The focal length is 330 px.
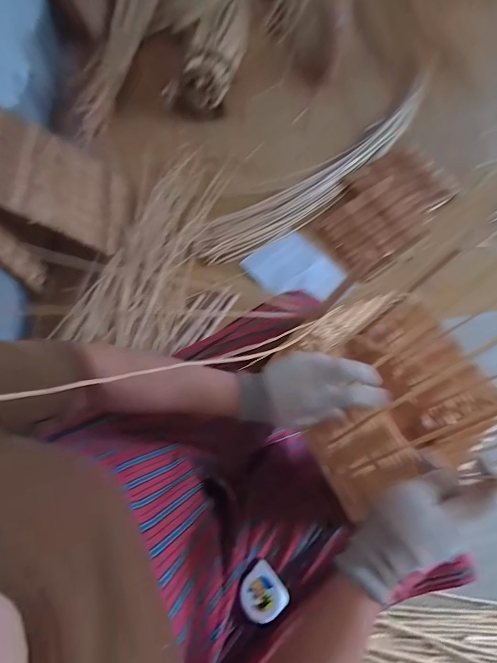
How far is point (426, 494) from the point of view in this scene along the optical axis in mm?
315

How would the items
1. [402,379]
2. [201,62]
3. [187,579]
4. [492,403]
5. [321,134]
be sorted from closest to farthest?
[187,579]
[492,403]
[402,379]
[201,62]
[321,134]

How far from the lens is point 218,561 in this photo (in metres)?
0.402

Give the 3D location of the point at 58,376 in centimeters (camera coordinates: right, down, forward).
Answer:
(-19.9, 4.7, 34.1)

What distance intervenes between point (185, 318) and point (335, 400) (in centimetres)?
66.8

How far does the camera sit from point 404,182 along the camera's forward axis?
1133 millimetres

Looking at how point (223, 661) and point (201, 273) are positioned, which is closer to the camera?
point (223, 661)

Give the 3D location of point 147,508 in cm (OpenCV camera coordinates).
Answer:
(-11.1, 19.5, 35.9)

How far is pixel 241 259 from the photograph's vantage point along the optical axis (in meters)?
1.067

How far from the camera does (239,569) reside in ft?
1.357

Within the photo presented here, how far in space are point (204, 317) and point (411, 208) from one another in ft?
2.545

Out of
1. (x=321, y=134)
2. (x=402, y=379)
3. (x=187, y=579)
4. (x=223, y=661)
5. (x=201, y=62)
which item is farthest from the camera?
(x=321, y=134)

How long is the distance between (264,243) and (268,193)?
0.207 meters

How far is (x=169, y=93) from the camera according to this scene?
3.941ft

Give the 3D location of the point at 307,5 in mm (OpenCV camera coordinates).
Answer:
(272, -1491, 1493)

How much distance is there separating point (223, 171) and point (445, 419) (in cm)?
98.1

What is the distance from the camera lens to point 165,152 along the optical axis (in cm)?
125.2

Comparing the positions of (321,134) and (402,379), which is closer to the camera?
(402,379)

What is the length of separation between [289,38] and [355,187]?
841 mm

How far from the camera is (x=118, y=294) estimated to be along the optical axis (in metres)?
0.977

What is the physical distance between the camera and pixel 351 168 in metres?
1.170

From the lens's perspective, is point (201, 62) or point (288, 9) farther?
point (288, 9)

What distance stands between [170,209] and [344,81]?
92.4 centimetres
